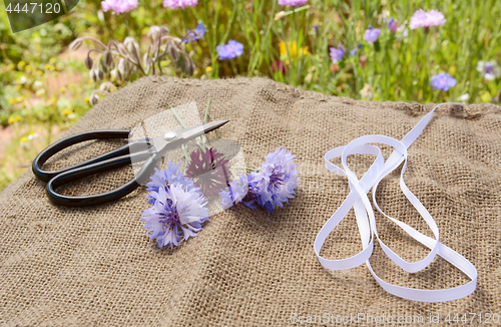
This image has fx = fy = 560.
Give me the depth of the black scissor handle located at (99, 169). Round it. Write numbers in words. Forty-six centimetres
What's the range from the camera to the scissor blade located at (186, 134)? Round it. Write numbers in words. Forty-seven centimetres
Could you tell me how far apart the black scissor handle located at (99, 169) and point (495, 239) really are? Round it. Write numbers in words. Thirty-one centimetres
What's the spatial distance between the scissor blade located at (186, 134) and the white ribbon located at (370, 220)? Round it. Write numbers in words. Sixteen centimetres
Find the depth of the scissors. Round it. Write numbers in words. Forty-six centimetres
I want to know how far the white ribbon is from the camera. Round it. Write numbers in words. Forty-two centimetres
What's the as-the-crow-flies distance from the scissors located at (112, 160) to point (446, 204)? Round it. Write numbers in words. Twenty-six centimetres
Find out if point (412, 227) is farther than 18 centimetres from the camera Yep
